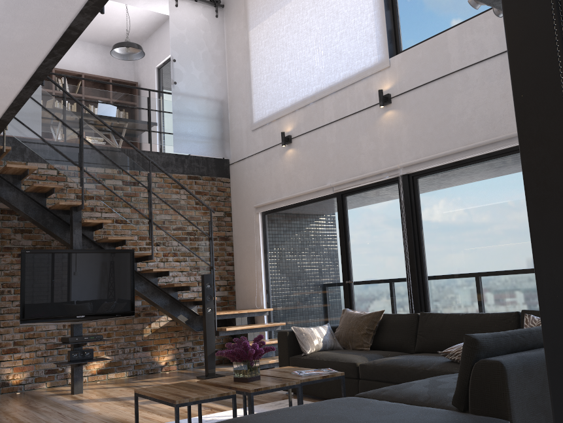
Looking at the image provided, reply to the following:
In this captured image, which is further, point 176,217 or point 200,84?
point 200,84

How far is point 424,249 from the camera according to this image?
18.9 feet

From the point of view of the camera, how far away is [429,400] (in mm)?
2918

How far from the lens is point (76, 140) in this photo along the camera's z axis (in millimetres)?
6335

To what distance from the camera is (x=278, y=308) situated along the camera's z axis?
7.65 metres

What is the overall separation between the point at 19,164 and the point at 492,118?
528 cm

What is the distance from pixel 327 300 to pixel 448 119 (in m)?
2.58

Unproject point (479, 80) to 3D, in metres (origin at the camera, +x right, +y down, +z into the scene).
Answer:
(1.78, -1.17, 5.22)

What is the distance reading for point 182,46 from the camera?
27.5ft

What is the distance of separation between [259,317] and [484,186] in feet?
12.3

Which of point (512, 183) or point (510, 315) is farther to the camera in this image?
point (512, 183)

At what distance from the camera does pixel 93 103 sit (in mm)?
7624

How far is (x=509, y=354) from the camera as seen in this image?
2.72m

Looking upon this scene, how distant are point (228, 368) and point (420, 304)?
3002 millimetres

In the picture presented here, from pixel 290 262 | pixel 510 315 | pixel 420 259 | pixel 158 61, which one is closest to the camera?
pixel 510 315

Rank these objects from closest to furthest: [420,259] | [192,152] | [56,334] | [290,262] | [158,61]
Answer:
[420,259] < [56,334] < [290,262] < [192,152] < [158,61]

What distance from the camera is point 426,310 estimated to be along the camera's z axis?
5.70 m

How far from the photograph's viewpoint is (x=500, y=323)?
4.43 m

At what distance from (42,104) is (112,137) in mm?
1576

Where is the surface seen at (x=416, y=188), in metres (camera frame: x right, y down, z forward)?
(1.36, -0.23, 5.86)

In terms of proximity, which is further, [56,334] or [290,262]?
[290,262]

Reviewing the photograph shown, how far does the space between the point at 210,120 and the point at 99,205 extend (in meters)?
2.10

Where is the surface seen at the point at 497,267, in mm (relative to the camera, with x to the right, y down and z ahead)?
(1892, 490, 5117)
